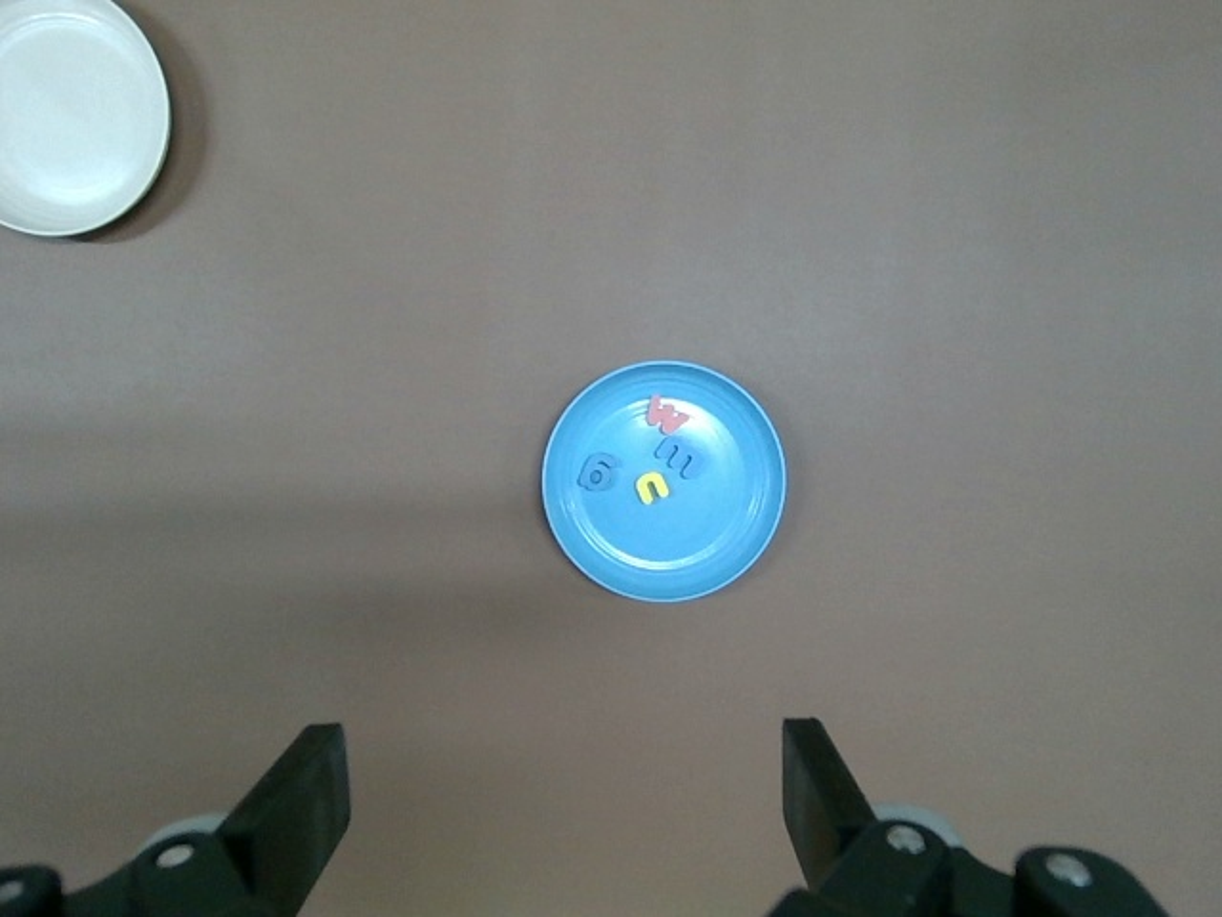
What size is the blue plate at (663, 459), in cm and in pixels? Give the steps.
Real size ≈ 19.7 cm
Edges: (543, 481), (785, 481)
Size in the image = 785 - 543 = 242 px
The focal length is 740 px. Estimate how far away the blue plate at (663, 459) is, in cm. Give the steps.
Distance from the camera = focal length * real size / size in the image = 740 * 19.7 / 242 = 60.2 cm
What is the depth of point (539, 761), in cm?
64.7
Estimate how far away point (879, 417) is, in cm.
61.3
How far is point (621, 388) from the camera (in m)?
0.61
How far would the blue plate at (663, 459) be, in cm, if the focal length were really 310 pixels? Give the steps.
Distance from the camera = focal length * real size / size in the image = 310 * 19.7 / 242 = 25.2 cm
